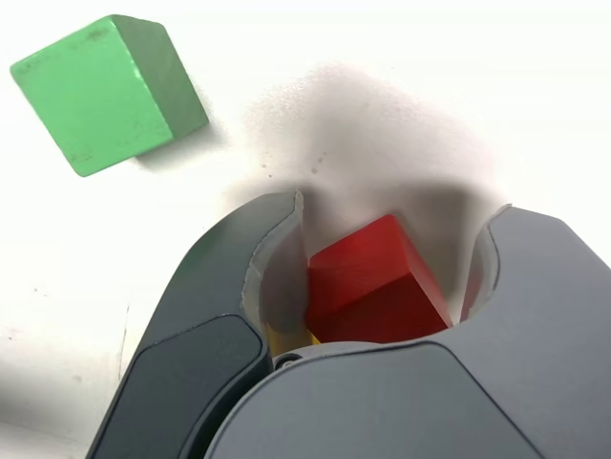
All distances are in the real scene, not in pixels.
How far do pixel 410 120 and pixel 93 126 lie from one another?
0.387 feet

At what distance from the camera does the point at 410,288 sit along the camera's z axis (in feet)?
0.395

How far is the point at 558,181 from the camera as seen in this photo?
160 millimetres

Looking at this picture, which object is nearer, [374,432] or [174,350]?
[374,432]

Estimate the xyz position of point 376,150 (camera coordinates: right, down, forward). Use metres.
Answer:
(0.032, -0.034, 0.159)

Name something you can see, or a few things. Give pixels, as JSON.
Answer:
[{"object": "red cube", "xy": [368, 278]}]

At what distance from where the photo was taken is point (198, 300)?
0.263 feet

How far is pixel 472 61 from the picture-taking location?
0.467 feet

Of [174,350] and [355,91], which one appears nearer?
[174,350]

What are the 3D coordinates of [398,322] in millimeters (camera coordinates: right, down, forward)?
(33, 31, 126)

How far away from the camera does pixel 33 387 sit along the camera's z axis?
0.237 meters

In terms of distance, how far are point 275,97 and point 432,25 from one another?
0.065 m

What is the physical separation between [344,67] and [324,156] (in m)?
0.036

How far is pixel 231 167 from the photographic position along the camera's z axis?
166 mm

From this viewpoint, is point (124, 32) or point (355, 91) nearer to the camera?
point (124, 32)

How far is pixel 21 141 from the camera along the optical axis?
16.7cm

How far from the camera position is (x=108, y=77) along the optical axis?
115mm
